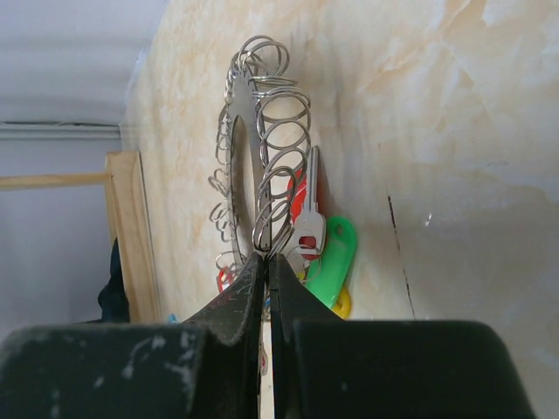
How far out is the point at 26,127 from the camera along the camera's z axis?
0.791 m

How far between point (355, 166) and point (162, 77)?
36.0cm

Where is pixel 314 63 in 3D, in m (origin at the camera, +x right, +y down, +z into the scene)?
(0.017, -0.072, 0.164)

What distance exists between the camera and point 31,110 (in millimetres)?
713

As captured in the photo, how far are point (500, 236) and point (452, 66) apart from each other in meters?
0.054

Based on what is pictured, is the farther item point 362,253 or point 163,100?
point 163,100

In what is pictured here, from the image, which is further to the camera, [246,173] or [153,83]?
[153,83]

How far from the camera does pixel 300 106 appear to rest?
0.179 m

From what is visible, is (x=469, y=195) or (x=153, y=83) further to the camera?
(x=153, y=83)

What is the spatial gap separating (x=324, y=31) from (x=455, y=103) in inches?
3.03

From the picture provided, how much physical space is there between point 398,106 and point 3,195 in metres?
0.932

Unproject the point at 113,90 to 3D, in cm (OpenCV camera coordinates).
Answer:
(-31.6, -23.2, 64.5)

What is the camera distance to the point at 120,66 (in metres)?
0.550

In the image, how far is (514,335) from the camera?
0.320 feet

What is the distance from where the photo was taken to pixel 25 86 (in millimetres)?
597

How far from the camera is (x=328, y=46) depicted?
0.154 metres

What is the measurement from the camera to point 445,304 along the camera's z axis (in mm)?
116

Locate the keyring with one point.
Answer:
(243, 157)
